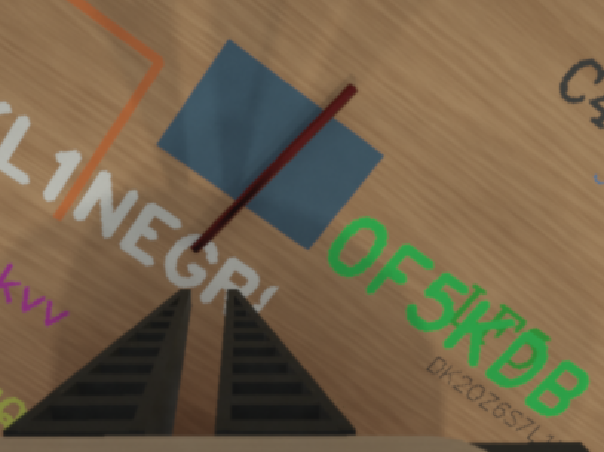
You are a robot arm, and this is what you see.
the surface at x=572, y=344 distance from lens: 201 mm
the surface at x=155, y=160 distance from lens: 160 mm
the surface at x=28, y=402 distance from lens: 183 mm
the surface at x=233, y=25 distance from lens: 150 mm
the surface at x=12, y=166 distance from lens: 155 mm
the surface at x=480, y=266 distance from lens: 186 mm
